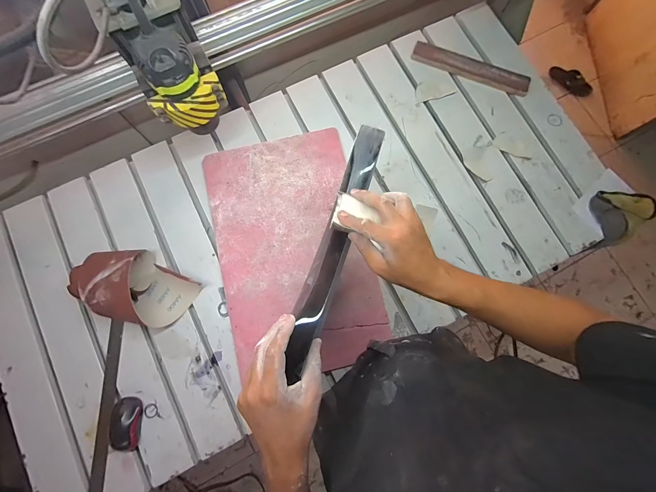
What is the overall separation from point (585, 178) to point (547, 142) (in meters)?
0.12

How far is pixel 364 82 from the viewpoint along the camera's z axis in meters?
0.74

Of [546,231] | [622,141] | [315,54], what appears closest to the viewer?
[546,231]

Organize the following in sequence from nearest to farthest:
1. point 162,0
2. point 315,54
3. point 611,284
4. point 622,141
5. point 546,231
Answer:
point 162,0
point 546,231
point 315,54
point 611,284
point 622,141

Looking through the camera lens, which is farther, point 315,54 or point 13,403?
point 315,54

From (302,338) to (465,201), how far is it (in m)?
0.54

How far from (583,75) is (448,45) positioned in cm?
143.1

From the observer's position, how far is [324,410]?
0.55m

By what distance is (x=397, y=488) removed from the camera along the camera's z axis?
0.825ft

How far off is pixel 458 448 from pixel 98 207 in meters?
0.82

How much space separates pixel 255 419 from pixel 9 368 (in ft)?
2.18

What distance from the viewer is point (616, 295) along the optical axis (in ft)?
4.68

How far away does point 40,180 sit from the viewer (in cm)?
79.8

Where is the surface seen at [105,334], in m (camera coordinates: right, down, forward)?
(-0.477, 0.191, 0.619)

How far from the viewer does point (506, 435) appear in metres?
0.24

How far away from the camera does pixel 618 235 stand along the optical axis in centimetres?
67.6

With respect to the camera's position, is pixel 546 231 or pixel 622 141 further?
pixel 622 141

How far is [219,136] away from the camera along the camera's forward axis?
2.357ft

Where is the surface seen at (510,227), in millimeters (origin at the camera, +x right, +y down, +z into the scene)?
(430, -43, 683)

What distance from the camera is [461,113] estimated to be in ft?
2.40

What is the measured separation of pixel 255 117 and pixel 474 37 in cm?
62.4

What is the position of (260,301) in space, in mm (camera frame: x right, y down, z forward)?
(-148, 121, 633)

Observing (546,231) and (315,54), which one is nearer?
(546,231)
